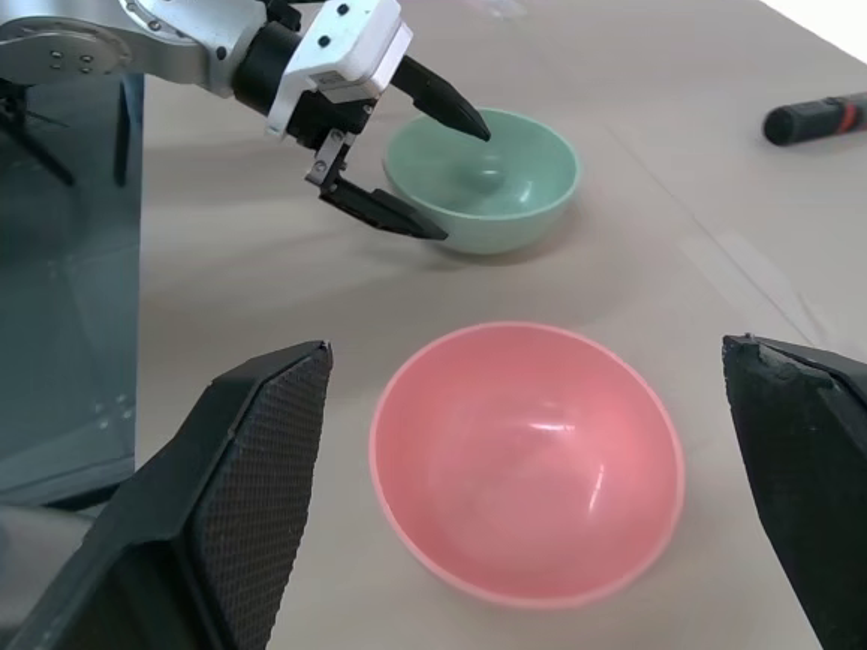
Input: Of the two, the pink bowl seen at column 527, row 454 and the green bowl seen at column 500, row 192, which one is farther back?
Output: green bowl
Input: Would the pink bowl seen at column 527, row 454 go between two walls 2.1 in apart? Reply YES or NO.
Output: NO
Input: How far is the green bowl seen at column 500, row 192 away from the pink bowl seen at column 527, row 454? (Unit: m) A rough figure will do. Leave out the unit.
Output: 0.21
